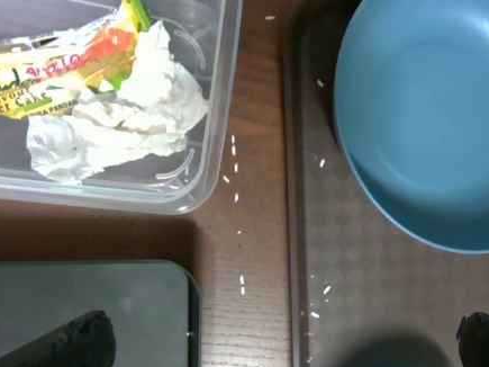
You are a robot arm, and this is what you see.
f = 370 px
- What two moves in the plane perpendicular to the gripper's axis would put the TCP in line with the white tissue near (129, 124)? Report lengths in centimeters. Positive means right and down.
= [-9.0, -2.1]
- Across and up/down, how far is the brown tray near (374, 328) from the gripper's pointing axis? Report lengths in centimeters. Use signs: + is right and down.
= [6.9, 13.8]
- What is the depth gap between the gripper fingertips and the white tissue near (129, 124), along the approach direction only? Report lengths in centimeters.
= 13.8
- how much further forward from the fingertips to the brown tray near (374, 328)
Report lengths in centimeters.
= 14.0
